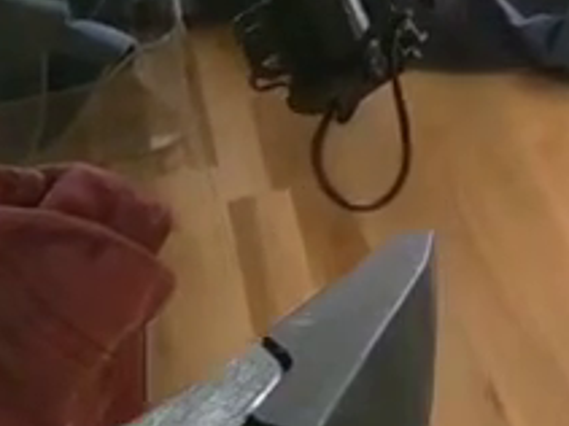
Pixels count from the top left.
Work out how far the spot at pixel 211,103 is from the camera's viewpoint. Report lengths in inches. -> 28.9 in
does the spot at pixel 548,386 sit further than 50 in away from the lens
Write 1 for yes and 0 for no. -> 0
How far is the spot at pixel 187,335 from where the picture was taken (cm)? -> 59.7 cm
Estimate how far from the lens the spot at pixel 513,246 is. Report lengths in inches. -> 23.7 in
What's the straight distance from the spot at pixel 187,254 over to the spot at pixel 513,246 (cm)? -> 22.4 cm
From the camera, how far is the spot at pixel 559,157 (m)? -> 0.648 m
